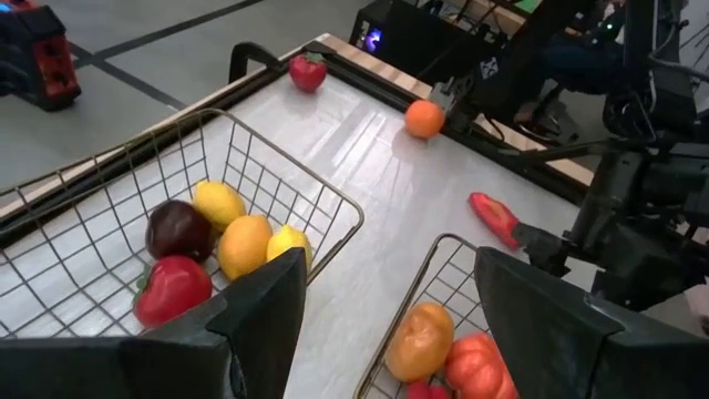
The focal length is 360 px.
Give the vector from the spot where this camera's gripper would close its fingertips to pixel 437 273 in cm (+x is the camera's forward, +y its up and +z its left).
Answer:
(38.4, -7.7, -9.8)

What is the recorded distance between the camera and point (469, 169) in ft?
2.399

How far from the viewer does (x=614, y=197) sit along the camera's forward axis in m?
0.385

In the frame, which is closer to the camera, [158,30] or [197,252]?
[197,252]

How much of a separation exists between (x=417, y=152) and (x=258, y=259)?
420 mm

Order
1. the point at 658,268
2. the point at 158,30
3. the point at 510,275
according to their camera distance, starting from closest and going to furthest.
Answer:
the point at 510,275 → the point at 658,268 → the point at 158,30

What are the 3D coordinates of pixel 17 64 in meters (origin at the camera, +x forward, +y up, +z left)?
(1.499, 0.581, 1.435)

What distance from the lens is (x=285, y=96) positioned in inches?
27.22

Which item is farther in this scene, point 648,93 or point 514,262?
point 648,93

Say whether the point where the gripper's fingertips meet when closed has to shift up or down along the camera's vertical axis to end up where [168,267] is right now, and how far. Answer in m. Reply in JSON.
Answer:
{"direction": "down", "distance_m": 0.040}

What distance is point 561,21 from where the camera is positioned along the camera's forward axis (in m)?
0.549

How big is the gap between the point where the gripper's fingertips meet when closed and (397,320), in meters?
0.247

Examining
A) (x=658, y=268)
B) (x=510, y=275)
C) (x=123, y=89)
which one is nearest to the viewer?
(x=510, y=275)

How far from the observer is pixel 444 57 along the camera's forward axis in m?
1.943

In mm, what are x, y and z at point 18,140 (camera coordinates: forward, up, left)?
(1488, 263, 1423)

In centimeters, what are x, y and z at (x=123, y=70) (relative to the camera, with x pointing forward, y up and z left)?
(198.9, 74.2, 131.4)

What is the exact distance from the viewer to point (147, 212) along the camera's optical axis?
404mm

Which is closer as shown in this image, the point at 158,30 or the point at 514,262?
the point at 514,262

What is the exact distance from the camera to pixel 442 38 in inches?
75.63

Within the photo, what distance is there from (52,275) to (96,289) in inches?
1.77

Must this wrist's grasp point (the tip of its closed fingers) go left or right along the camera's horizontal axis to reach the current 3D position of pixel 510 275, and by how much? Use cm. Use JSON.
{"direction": "right", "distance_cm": 2.6}

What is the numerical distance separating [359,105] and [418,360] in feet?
1.772

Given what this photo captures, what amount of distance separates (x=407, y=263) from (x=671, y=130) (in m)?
0.335

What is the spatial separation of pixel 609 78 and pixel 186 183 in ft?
8.353

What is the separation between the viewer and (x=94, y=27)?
2.182 m

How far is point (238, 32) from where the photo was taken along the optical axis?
2698 millimetres

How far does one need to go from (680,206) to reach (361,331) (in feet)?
1.142
